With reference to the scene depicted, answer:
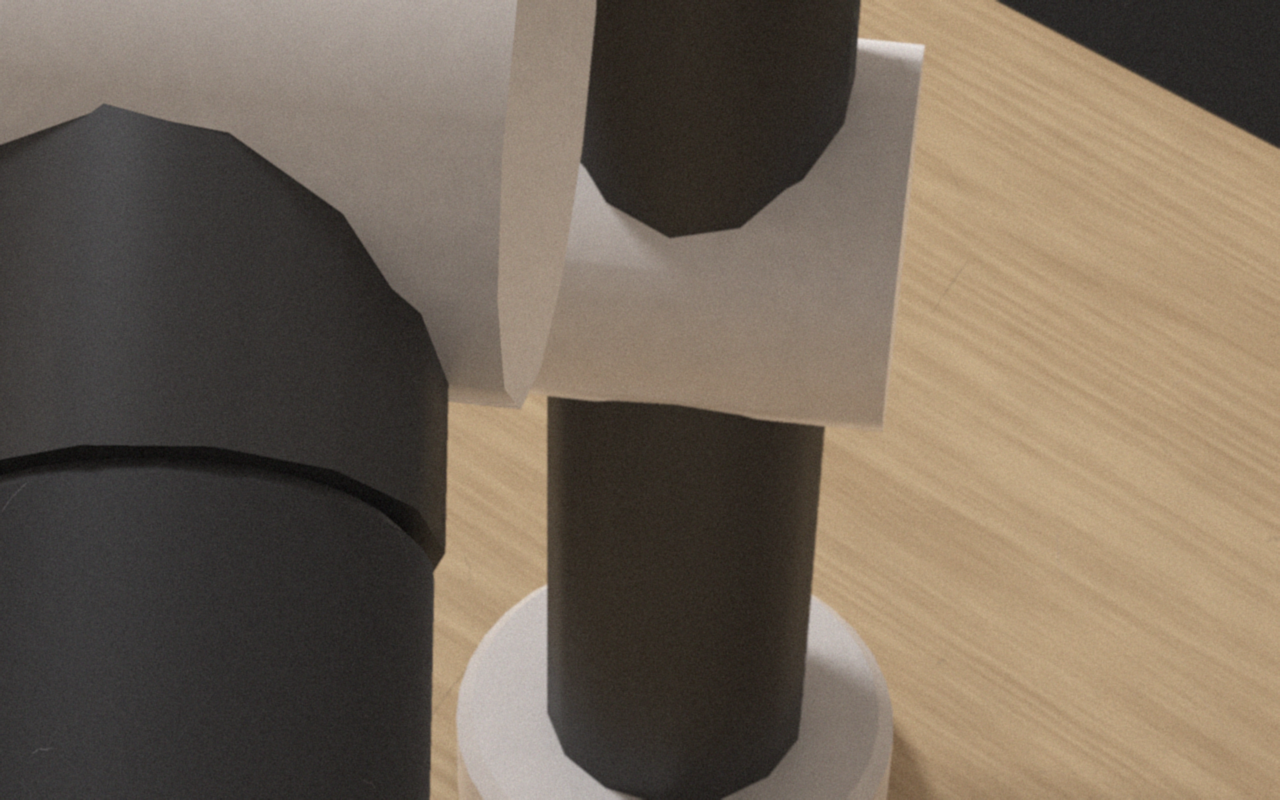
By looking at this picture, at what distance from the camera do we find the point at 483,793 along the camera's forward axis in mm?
842

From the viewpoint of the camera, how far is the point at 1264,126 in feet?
7.236

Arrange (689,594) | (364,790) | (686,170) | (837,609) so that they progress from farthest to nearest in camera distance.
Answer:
1. (837,609)
2. (689,594)
3. (686,170)
4. (364,790)

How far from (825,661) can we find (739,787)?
49 mm

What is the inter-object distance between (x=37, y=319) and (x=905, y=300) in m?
0.655

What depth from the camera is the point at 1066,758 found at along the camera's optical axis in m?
0.894

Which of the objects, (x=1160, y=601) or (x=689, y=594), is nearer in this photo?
(x=689, y=594)

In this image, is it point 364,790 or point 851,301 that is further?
point 851,301

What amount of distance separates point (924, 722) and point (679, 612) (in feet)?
0.454

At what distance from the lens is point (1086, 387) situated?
996 millimetres

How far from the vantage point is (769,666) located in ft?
2.664

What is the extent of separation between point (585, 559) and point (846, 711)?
104 mm

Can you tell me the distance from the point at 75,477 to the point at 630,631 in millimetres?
428

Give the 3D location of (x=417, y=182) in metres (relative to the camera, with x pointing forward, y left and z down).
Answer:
(0.391, 0.026, -0.025)

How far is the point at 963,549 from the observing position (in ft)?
3.110

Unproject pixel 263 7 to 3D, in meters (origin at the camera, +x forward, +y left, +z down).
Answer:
(0.389, 0.043, -0.045)

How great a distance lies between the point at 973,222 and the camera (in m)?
1.048

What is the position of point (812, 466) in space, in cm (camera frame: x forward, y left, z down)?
(77.8, -4.0, 1.5)

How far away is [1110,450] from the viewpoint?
3.206 ft

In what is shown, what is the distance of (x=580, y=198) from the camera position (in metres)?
0.704

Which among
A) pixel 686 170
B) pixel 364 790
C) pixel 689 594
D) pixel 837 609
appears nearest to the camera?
pixel 364 790

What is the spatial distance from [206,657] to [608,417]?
0.386 meters
